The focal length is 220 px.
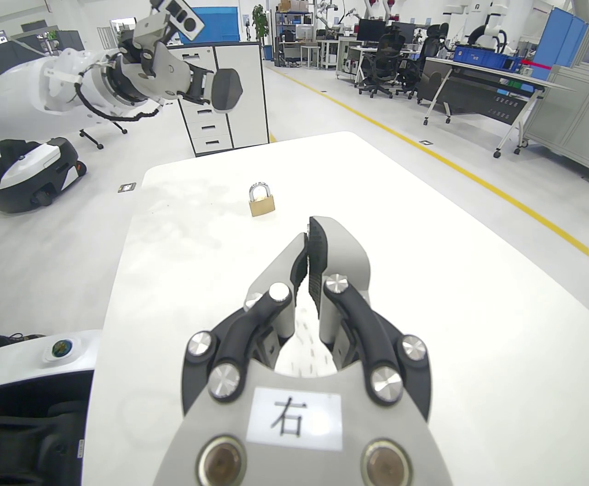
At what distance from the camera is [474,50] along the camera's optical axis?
2.064 meters

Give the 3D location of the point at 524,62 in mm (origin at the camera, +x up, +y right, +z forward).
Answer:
(1601, 2114, 1874)

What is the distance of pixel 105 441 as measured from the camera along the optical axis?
0.583 ft

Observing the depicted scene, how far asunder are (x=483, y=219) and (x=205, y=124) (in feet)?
7.586

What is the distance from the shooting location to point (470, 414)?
0.611 feet

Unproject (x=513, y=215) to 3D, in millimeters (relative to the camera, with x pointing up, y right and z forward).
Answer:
(112, 1508, 1507)

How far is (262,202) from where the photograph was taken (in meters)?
0.396

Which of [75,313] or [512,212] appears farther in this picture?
[512,212]

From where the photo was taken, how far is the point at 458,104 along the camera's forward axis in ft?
8.537

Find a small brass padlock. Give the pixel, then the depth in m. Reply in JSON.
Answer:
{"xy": [262, 203], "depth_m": 0.398}

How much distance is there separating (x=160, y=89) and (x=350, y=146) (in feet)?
1.523

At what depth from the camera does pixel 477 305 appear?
0.873 ft

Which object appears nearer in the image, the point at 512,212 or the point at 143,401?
the point at 143,401

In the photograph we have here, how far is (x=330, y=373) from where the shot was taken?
21.9 centimetres

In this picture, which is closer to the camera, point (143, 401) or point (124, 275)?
point (143, 401)

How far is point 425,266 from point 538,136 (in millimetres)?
3213

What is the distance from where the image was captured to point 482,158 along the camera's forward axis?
2126mm

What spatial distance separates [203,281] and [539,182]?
8.923 ft
